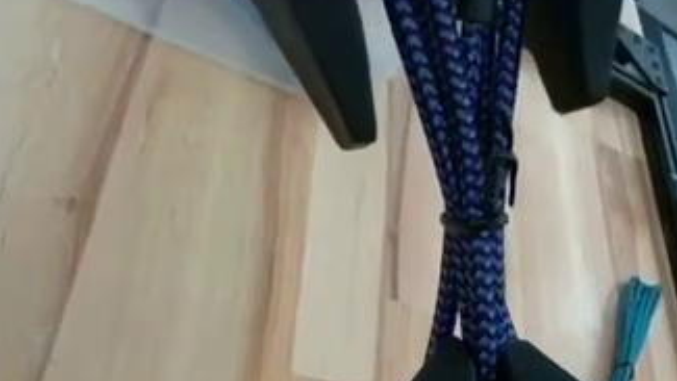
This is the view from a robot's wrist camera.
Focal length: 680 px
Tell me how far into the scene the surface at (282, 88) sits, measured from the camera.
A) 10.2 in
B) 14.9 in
B) 14.9 in
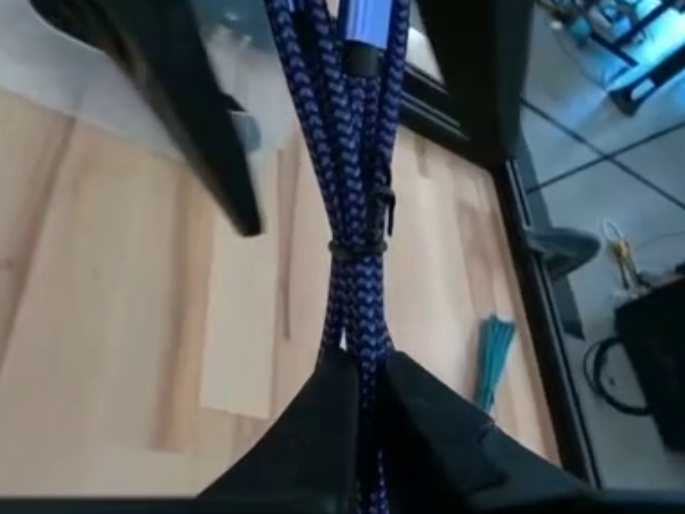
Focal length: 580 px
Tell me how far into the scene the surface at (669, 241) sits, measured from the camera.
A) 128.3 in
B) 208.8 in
A) 128.3 in
